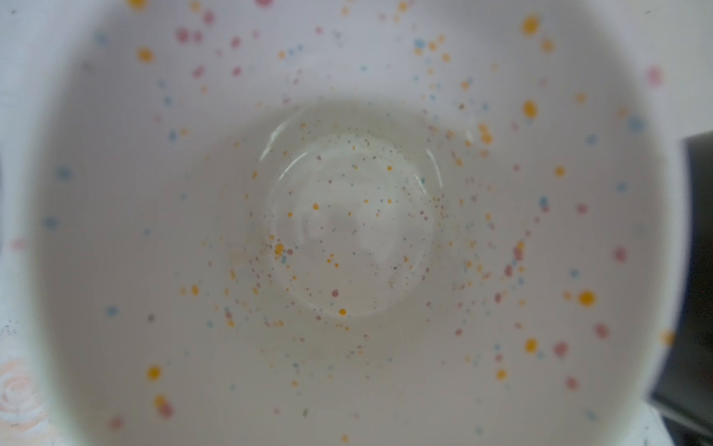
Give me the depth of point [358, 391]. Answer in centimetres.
approx. 8.3 centimetres
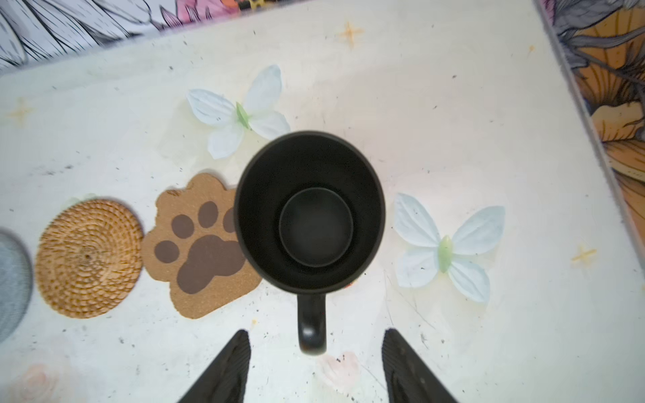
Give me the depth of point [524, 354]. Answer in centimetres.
approx. 19.7 centimetres
